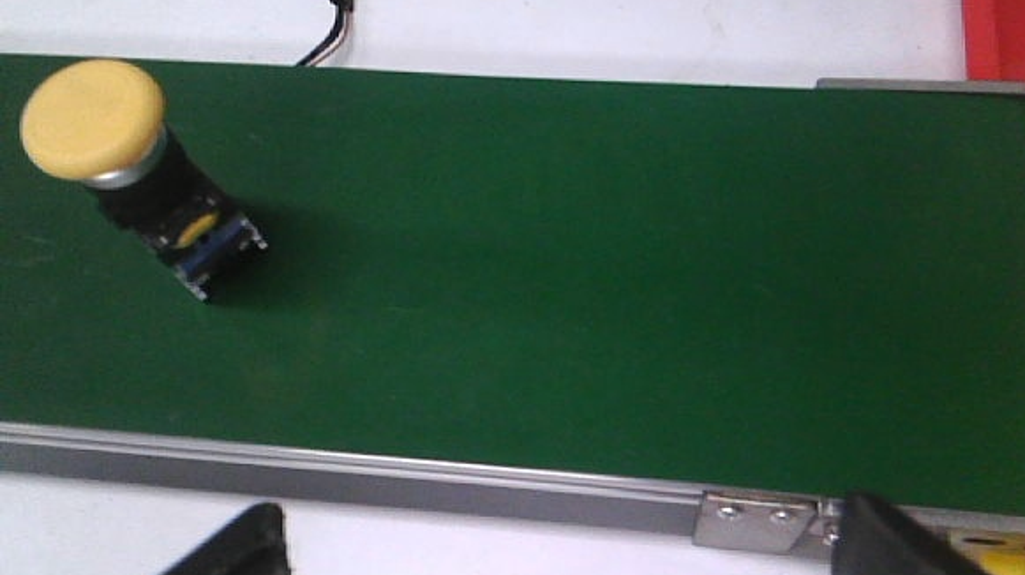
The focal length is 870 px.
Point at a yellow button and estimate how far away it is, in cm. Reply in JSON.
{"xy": [92, 119], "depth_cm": 22.6}
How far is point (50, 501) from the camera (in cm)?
34.6
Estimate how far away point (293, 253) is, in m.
0.30
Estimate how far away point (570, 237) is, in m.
0.30
